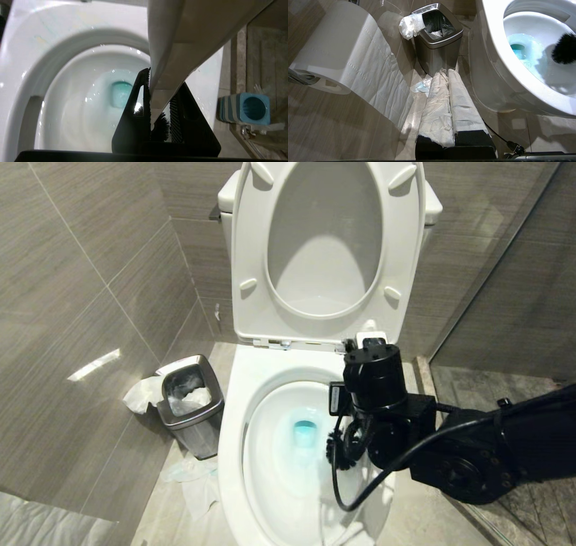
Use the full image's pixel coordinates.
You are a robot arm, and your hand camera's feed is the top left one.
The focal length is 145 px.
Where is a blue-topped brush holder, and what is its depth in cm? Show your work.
Position in the image: (249, 109)
Opposite edges: (244, 122), (246, 92)
Apparent size = √((246 − 244)² + (122 − 92)²) = 30 px
Real size ≈ 9.9 cm
Distance from the camera = focal length × real size / apparent size = 145 × 9.9 / 30 = 47.9 cm
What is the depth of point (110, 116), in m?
0.40
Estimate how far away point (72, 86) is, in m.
0.34
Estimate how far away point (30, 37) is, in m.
0.25
